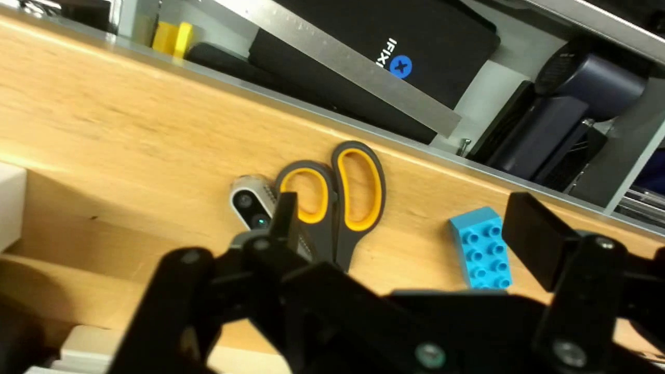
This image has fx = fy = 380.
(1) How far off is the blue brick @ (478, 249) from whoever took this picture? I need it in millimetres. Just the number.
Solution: 292
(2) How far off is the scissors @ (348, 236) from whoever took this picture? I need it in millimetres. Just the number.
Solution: 277
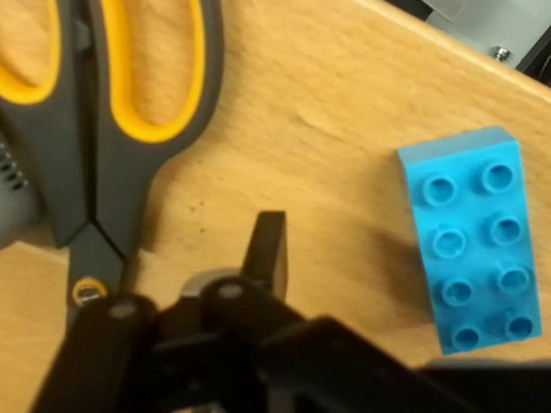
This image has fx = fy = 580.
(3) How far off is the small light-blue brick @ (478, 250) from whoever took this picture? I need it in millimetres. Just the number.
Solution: 178
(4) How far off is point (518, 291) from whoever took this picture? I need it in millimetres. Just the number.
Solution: 178
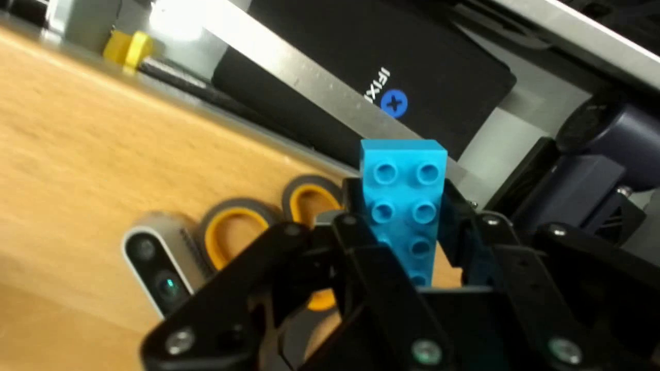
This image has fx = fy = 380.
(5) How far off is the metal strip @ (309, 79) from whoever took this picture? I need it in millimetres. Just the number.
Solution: 303
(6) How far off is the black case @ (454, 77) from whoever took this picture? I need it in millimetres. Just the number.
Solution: 306
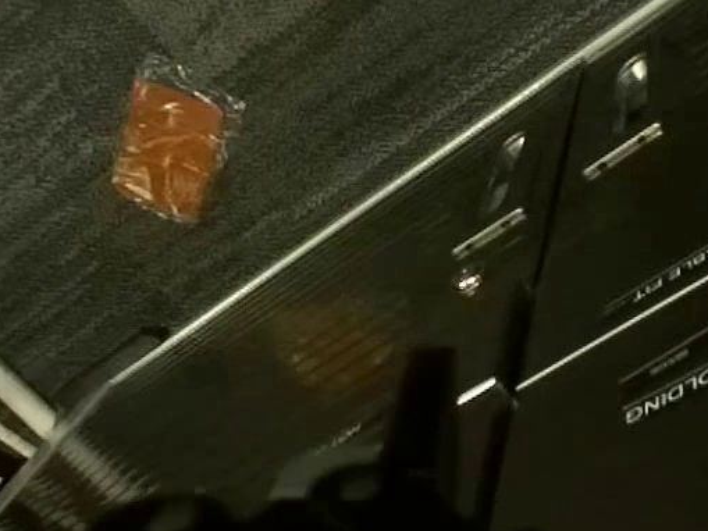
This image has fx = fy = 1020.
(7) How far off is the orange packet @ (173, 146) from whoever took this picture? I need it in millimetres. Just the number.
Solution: 1202
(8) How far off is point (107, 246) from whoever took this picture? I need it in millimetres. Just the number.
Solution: 1277
